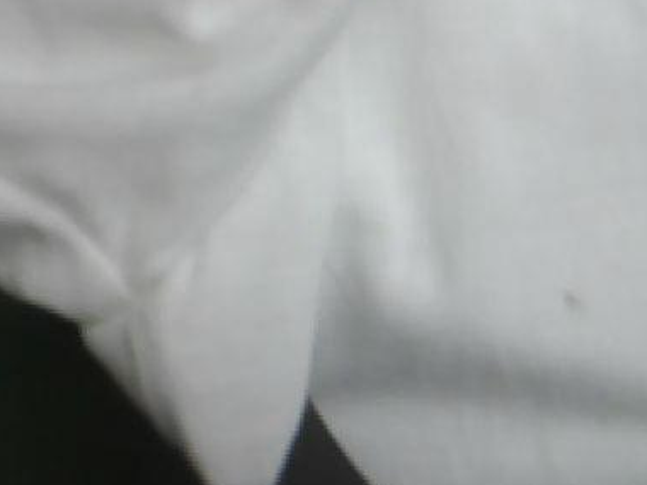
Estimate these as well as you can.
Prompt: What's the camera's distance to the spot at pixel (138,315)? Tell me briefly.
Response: Looks like 4.0 inches.

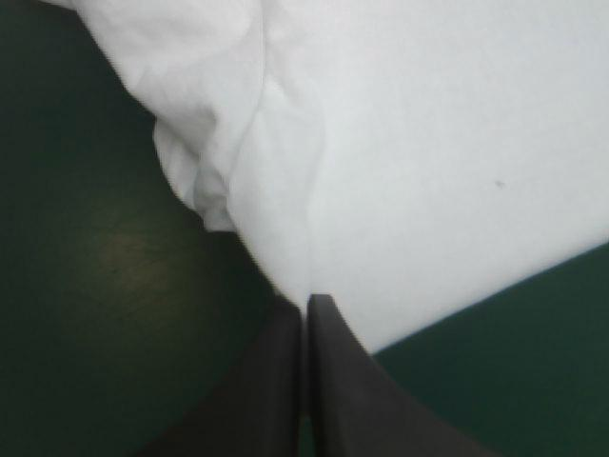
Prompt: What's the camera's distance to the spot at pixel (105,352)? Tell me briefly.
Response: Looks like 7.9 inches.

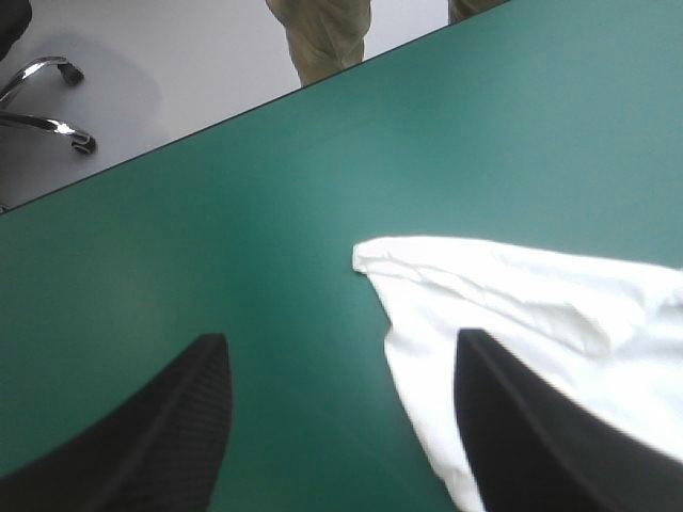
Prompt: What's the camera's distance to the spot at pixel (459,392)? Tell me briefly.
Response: Looks like 4.5 inches.

